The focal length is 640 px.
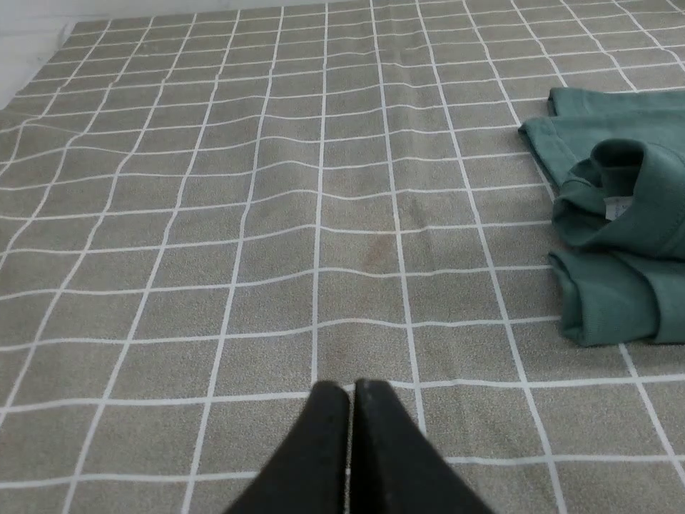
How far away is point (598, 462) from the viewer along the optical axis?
9.89 inches

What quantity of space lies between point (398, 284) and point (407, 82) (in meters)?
0.250

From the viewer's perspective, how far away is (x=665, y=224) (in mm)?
291

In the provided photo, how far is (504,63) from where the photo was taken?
548mm

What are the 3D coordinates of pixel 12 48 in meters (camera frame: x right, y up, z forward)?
(-0.362, 0.229, 0.710)

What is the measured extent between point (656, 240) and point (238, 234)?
224 millimetres

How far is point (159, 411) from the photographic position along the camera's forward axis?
28.8 centimetres

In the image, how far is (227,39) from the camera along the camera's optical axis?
644 millimetres

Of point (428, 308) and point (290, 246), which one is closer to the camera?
point (428, 308)

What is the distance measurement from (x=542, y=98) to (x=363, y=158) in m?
0.154

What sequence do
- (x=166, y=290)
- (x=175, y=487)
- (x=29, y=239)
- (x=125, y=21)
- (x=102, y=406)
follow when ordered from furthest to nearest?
(x=125, y=21) > (x=29, y=239) > (x=166, y=290) > (x=102, y=406) > (x=175, y=487)

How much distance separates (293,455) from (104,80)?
574 mm

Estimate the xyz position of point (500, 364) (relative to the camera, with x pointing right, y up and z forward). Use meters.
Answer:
(0.072, -0.049, 0.294)

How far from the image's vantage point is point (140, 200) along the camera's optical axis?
1.395 ft

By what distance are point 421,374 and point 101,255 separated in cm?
20.7

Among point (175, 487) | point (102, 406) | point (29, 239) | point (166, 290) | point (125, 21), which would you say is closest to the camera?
point (175, 487)

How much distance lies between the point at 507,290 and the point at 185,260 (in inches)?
7.12

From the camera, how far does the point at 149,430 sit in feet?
0.917

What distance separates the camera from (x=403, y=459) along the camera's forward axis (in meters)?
0.086

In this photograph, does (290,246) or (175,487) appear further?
(290,246)

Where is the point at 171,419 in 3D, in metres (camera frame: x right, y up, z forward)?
(-0.075, -0.072, 0.284)

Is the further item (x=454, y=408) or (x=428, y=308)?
(x=428, y=308)

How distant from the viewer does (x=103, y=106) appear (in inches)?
21.39
